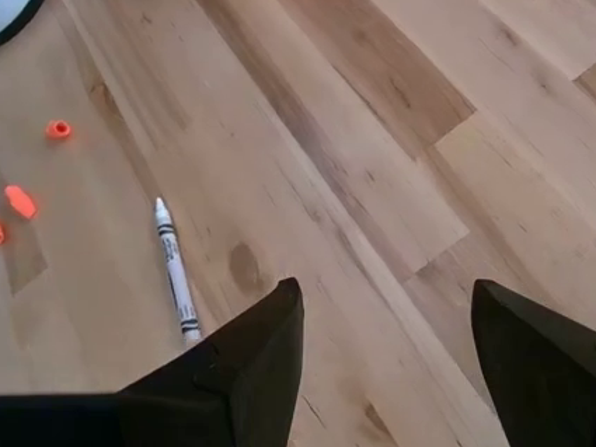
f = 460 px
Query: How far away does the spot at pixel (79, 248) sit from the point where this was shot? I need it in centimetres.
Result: 31.2 centimetres.
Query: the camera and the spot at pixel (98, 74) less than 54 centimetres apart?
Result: Yes.
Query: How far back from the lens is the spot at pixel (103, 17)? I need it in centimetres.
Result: 36.6 centimetres.
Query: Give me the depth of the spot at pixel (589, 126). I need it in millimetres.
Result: 207 millimetres.
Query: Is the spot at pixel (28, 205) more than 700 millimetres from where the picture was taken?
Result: No.
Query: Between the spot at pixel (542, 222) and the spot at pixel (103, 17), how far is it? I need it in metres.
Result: 0.348 metres.
